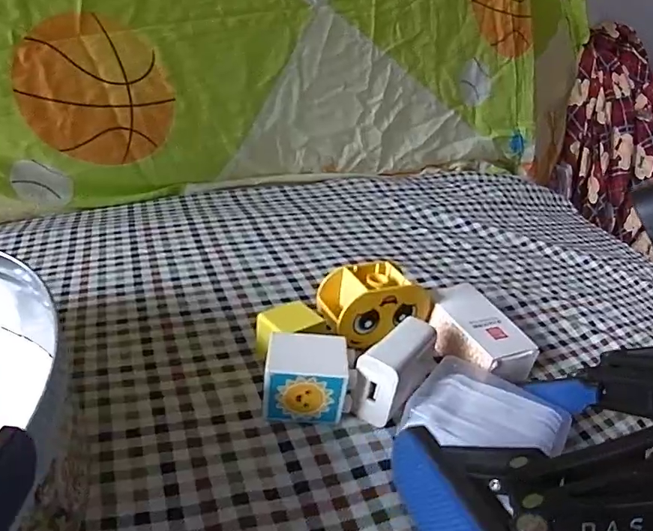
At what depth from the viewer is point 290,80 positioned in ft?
1.522

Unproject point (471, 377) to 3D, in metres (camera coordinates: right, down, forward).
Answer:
(0.077, 0.055, 0.224)

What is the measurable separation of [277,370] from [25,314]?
14.5 centimetres

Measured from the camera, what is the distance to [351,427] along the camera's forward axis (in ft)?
0.700

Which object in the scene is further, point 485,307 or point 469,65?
point 469,65

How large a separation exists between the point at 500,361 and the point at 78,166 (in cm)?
40.2

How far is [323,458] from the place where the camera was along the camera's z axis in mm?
195

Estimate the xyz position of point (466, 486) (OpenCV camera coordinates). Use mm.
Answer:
(32, 45, 86)

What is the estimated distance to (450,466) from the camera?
0.310ft

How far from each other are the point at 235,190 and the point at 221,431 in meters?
0.345

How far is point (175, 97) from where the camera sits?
409 millimetres

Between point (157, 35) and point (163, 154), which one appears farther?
point (163, 154)

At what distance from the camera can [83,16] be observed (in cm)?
32.7

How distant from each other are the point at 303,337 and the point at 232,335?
0.218ft

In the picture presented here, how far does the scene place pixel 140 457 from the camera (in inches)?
7.01

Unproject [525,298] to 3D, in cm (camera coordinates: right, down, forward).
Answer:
(16.2, 2.3, 34.4)

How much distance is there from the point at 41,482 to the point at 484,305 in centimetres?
25.8

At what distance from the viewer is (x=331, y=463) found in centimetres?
19.2

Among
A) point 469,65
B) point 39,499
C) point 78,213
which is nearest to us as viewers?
point 39,499

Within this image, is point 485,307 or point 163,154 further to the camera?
point 163,154

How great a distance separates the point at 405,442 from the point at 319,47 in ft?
1.473

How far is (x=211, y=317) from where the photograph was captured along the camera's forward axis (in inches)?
11.21

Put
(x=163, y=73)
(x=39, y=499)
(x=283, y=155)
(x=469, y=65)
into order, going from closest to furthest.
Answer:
(x=39, y=499) → (x=163, y=73) → (x=283, y=155) → (x=469, y=65)
